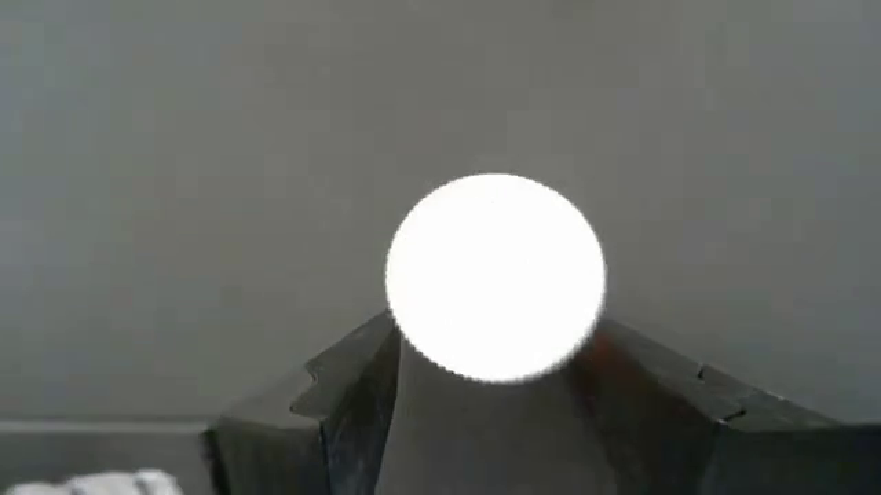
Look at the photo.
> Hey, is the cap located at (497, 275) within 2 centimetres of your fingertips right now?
No.
